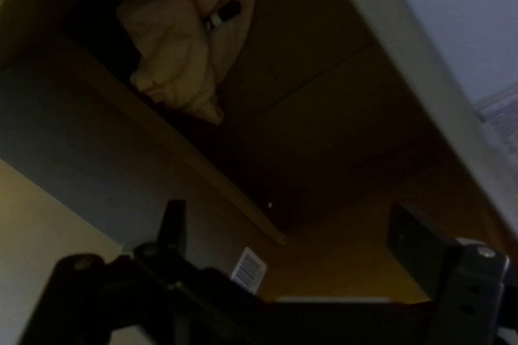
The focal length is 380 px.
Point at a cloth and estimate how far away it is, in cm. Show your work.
Position in the image: (179, 39)
Edge pixels: (119, 20), (241, 49)
Size in the image = √((241 - 119)² + (49 - 20)²) = 125 px
Physical size ≈ 16.6 cm
Distance from the camera = focal length · physical size / size in the image = 380 · 16.6 / 125 = 50.5 cm
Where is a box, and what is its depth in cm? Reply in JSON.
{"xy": [60, 143], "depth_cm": 44.1}
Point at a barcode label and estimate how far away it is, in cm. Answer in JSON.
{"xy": [248, 270], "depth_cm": 59.9}
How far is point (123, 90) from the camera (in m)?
0.52
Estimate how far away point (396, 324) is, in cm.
8.8
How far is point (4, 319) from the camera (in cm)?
114.2
